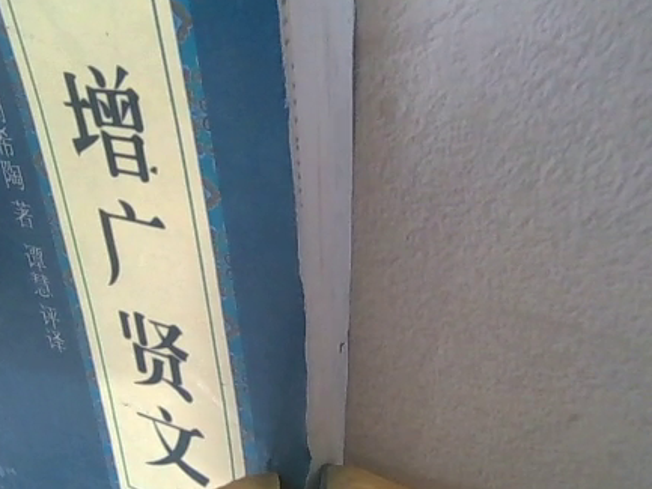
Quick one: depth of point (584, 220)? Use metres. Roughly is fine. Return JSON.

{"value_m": 0.07}

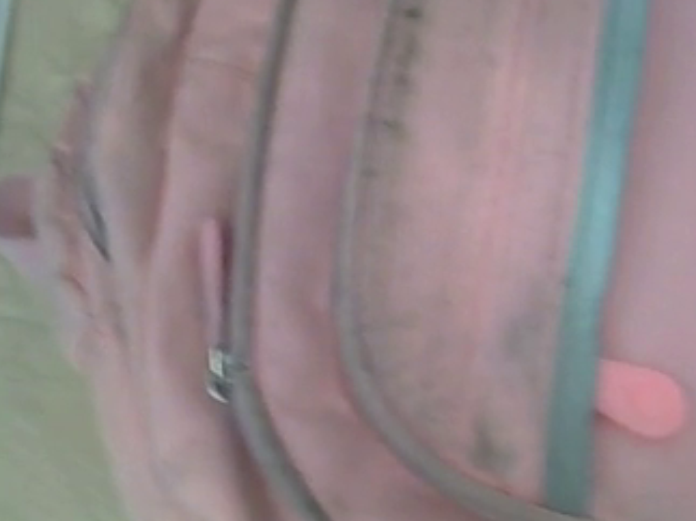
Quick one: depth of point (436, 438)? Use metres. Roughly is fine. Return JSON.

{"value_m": 0.18}

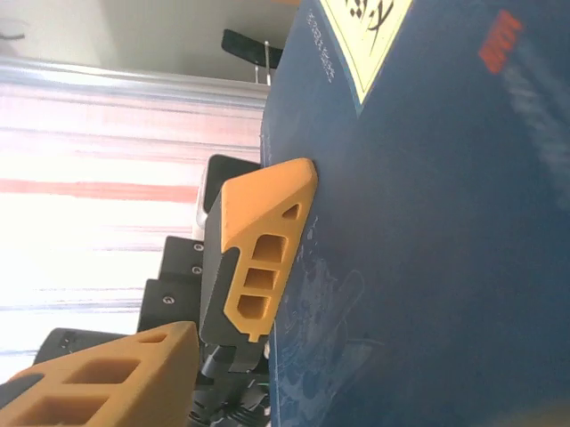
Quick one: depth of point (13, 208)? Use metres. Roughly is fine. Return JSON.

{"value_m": 0.62}

